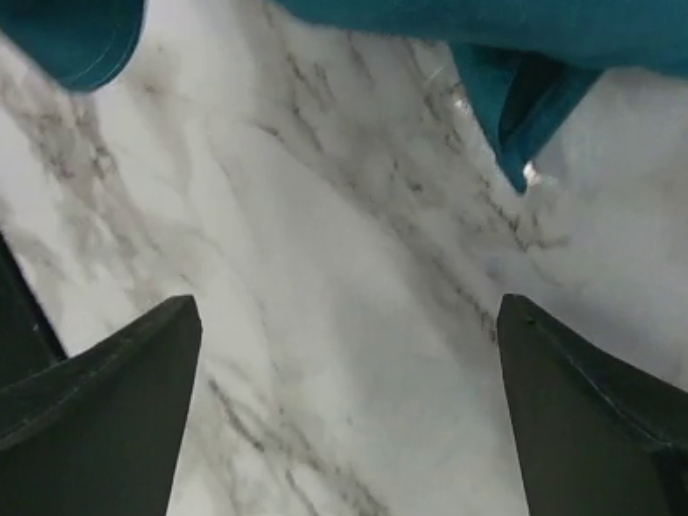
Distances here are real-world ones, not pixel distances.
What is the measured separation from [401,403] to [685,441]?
0.134 metres

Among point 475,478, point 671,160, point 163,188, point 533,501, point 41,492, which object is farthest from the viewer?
point 163,188

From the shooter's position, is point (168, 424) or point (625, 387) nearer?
point (625, 387)

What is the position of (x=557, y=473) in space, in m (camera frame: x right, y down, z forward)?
(0.032, 0.032, 0.103)

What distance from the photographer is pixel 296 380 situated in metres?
0.222

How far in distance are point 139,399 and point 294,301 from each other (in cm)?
10.3

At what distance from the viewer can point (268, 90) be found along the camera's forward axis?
205 mm

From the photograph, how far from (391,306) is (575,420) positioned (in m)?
0.106

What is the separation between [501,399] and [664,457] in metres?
0.122

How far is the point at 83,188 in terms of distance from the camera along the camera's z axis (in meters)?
0.262

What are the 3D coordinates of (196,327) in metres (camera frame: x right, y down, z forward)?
(-0.032, 0.015, 0.153)

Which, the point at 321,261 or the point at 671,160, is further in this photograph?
the point at 321,261

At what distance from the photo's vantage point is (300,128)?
20.2 centimetres

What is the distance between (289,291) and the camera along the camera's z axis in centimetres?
21.7

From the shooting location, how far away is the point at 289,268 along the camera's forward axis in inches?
8.46

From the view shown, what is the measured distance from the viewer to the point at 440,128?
6.99 inches

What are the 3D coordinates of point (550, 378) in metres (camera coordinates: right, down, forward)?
(0.032, 0.019, 0.105)

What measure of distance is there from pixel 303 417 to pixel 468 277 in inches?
3.04

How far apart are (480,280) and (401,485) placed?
0.232 feet

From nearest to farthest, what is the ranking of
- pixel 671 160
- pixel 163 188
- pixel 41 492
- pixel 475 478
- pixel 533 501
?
pixel 41 492 < pixel 533 501 < pixel 671 160 < pixel 475 478 < pixel 163 188

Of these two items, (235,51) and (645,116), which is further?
(235,51)

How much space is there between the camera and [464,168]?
6.94 inches

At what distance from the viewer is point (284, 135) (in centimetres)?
20.5
